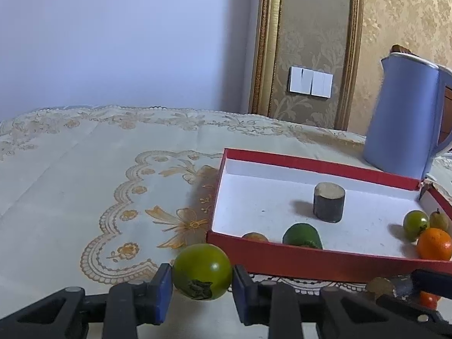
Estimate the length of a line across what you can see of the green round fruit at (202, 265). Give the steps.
Actual span ~ 2.9 cm
Endpoints: (202, 243), (202, 299)
Apparent span = 299 - 243 = 56 px
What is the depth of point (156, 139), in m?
0.476
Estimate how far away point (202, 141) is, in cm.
47.6
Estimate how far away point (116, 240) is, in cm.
23.6
